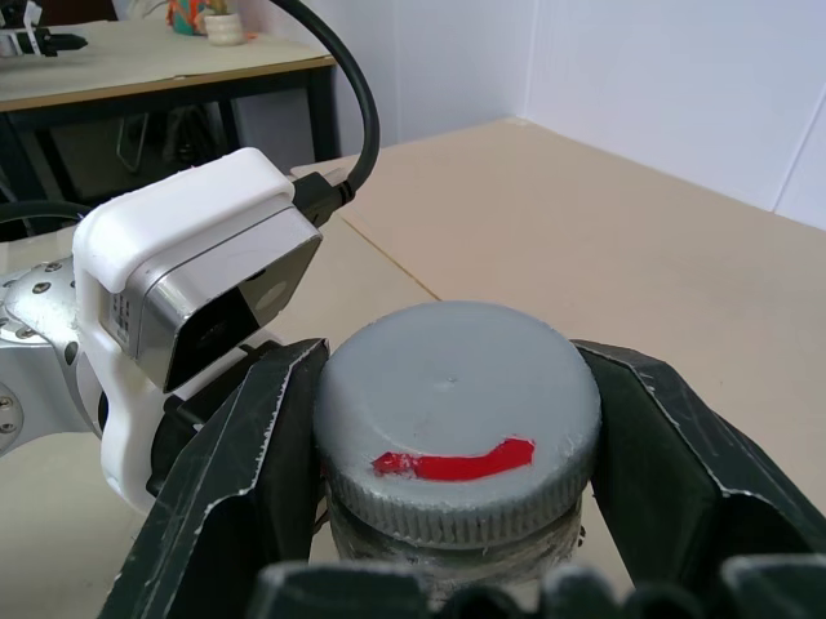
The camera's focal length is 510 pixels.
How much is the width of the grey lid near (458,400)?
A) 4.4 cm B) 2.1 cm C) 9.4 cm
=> A
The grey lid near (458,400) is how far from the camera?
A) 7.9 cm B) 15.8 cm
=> A
